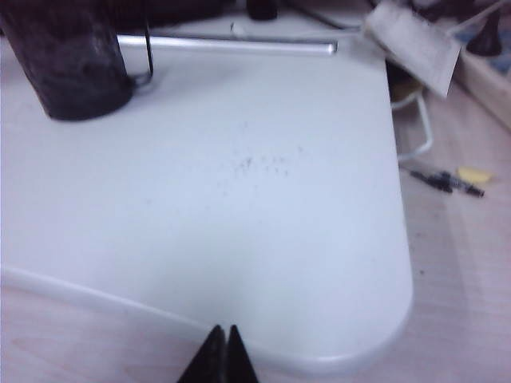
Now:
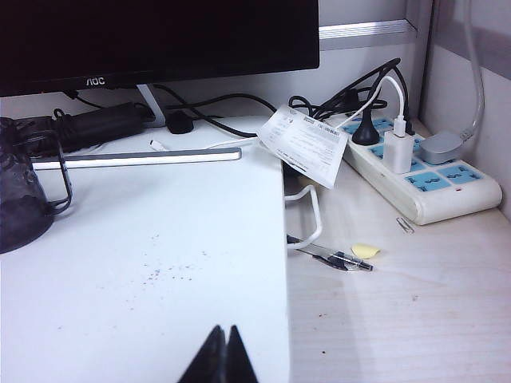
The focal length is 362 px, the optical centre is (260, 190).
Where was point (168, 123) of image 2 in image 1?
[250, 7]
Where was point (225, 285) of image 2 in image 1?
[326, 184]
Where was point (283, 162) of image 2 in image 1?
[387, 62]
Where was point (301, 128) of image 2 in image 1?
[410, 25]
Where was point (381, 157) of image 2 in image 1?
[504, 71]
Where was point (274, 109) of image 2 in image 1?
[373, 3]
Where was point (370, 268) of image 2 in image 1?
[481, 193]
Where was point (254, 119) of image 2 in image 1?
[350, 11]
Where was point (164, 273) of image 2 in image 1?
[256, 163]
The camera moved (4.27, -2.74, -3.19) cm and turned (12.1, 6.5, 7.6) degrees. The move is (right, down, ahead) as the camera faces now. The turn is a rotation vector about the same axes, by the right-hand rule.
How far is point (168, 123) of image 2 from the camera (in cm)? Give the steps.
Match in image 1: (250, 7)
Lens distortion: small
Corrected for the turn = (250, 7) rotated by (-12.1, -6.5, -7.6) degrees = (193, 98)
Shift in x = 193 - 168 = 25 px
Pixels from centre = 193 - 260 = -67 px
Depth = (focal length * move right - pixels from centre * move ahead) / shift = (362 * 4.27 - (-67) * (-3.19)) / 25 = (1545.74 - 213.73) / 25 = 1332.01 / 25 = 53.3 cm
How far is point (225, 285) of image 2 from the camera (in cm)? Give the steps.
Match in image 1: (326, 184)
Lens distortion: small
Corrected for the turn = (326, 184) rotated by (-12.1, -6.5, -7.6) degrees = (289, 255)
Shift in x = 289 - 225 = 64 px
Pixels from centre = 289 - 260 = 29 px
Depth = (focal length * move right - pixels from centre * move ahead) / shift = (362 * 4.27 - 29 * (-3.19)) / 64 = (1545.74 - (-92.51)) / 64 = 1638.25 / 64 = 25.6 cm
